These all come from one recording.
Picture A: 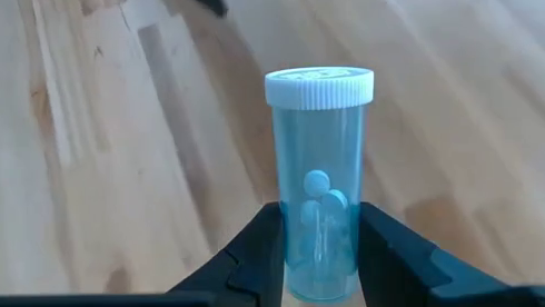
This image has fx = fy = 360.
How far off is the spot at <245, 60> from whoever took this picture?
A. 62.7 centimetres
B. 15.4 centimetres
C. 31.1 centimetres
C.
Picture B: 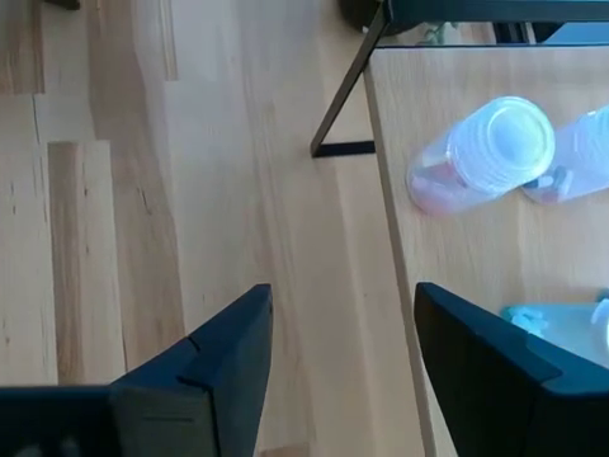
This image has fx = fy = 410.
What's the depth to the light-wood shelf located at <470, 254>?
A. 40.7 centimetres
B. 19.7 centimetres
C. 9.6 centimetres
B.
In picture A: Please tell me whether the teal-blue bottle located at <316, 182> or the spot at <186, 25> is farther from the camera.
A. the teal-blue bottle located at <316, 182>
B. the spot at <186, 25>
B.
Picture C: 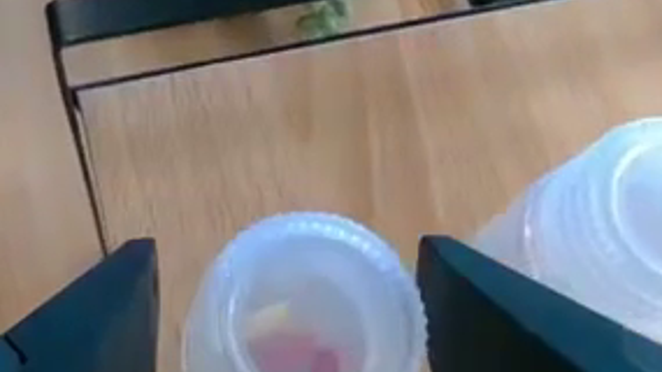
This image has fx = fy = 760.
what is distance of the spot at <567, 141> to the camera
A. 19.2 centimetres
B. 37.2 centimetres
A.
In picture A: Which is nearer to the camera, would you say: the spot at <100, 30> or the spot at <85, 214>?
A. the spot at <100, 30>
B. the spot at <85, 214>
B.
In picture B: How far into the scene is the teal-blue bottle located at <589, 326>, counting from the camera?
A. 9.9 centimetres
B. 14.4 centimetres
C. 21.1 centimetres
B.
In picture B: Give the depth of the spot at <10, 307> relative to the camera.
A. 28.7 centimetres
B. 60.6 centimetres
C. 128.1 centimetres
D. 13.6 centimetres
A.
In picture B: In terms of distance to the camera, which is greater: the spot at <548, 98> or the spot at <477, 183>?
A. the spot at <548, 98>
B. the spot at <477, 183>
A.
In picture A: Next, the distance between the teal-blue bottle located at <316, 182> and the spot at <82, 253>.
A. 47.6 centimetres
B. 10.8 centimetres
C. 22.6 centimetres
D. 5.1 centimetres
C.
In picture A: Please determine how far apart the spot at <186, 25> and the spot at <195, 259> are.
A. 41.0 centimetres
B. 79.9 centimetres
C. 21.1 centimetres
C.
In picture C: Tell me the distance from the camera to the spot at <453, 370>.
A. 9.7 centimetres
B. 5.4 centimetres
A.
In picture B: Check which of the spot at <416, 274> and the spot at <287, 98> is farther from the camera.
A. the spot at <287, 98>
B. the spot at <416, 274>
A.
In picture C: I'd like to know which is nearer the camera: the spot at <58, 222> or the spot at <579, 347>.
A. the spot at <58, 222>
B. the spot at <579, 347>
B.
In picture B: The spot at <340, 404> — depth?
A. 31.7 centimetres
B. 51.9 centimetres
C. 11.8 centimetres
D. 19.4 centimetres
A.
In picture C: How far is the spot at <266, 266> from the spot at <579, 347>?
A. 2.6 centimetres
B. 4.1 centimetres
B.
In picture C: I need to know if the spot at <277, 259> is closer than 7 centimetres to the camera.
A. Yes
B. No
B.
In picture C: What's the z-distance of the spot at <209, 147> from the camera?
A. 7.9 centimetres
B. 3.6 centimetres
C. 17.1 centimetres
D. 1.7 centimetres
C.
